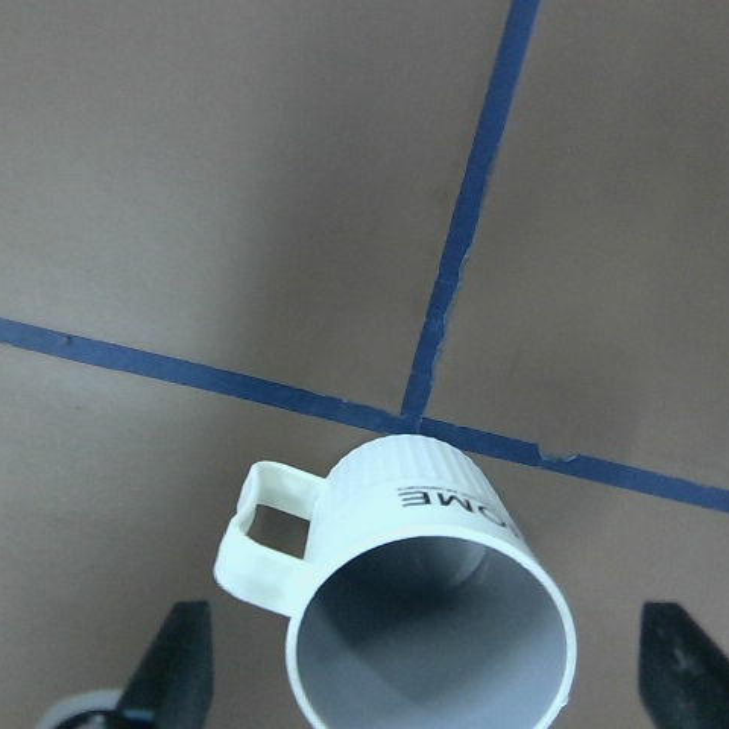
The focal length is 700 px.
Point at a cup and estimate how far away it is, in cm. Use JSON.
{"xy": [430, 623], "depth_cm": 27.7}
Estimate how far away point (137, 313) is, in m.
0.282
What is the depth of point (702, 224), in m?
0.279
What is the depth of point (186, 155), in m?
0.270
